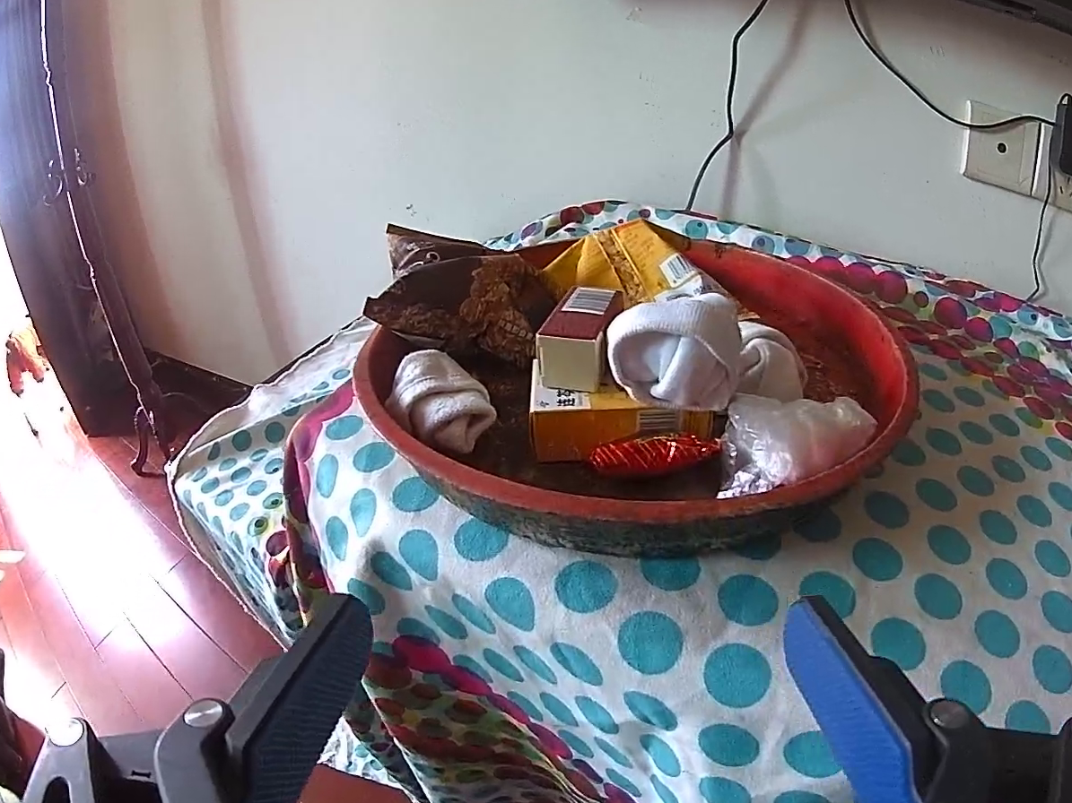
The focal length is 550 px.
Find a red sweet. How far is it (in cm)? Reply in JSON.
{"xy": [638, 457], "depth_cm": 24.6}
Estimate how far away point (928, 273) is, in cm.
48.5
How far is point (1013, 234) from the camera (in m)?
0.427
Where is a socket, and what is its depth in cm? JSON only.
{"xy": [1001, 158], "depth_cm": 38.6}
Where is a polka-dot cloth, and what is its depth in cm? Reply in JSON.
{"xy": [618, 704], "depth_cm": 20.8}
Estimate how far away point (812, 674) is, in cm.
9.1
